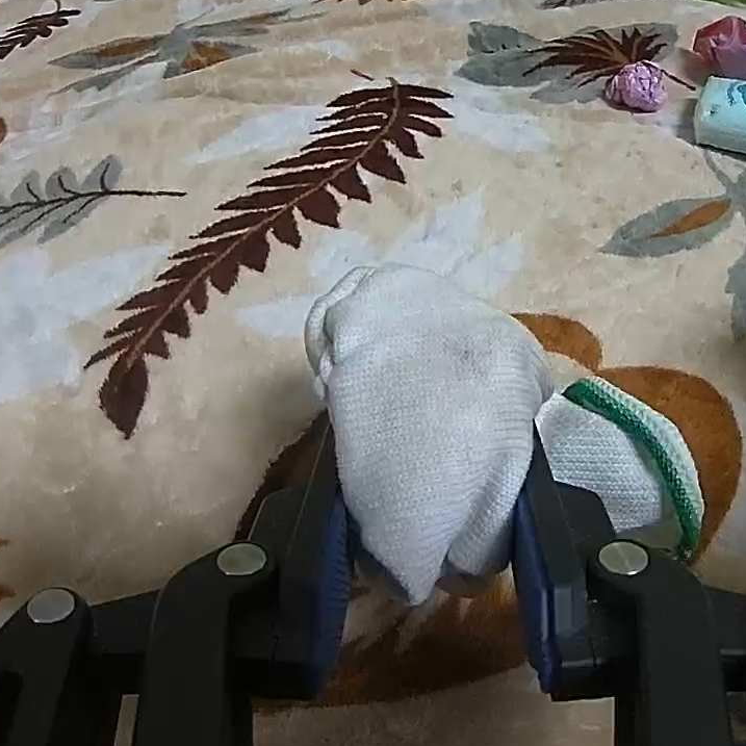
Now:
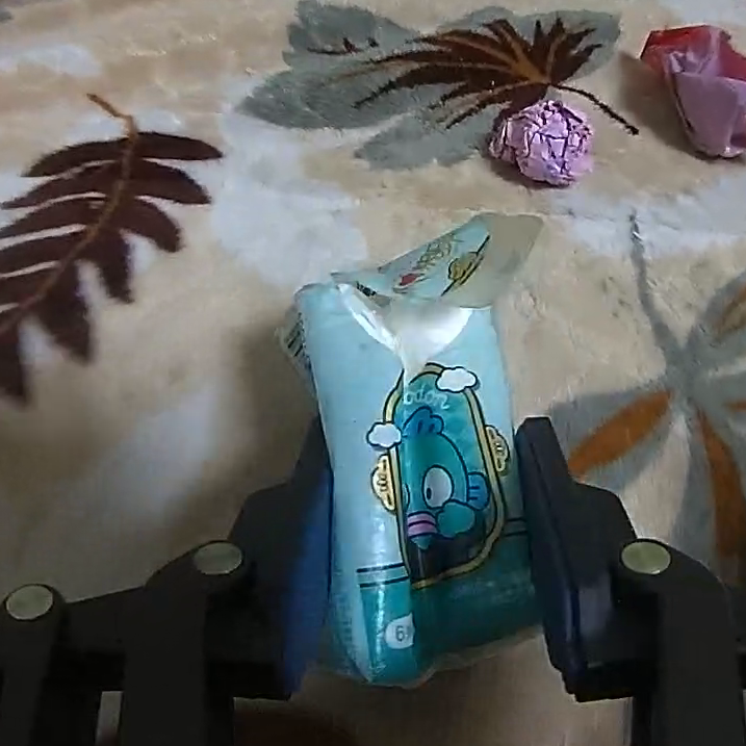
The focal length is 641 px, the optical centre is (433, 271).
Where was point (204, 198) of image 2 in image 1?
[448, 114]
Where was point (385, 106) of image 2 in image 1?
[540, 75]
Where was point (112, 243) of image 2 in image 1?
[400, 133]
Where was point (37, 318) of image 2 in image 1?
[364, 165]
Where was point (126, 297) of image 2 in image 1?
[416, 155]
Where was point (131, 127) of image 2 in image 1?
[393, 82]
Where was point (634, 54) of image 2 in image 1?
[688, 48]
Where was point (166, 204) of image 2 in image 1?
[426, 117]
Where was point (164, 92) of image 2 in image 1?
[400, 69]
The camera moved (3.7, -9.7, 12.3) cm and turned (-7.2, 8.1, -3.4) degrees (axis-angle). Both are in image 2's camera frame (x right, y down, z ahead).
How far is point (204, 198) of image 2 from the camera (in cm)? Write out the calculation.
Match in image 1: (448, 114)
Lens distortion: too large to triangulate
Estimated depth ~ 17.9 cm
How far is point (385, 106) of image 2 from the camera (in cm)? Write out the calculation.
Match in image 1: (540, 75)
Lens distortion: too large to triangulate
Estimated depth ~ 22.1 cm
